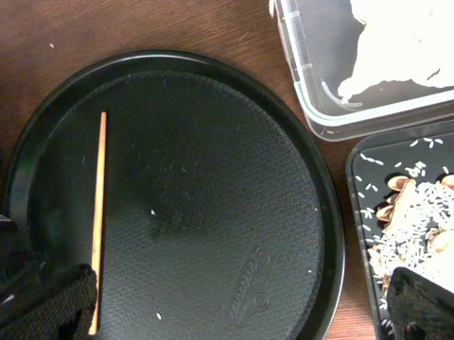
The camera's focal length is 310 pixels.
Q: Should the end effector go left or right so it's aligned with the shallow black tray at (222, 269)?
A: left
Q: how far in front of the tool tip is the shallow black tray at (222, 269), along the approach
A: around 15.7 centimetres
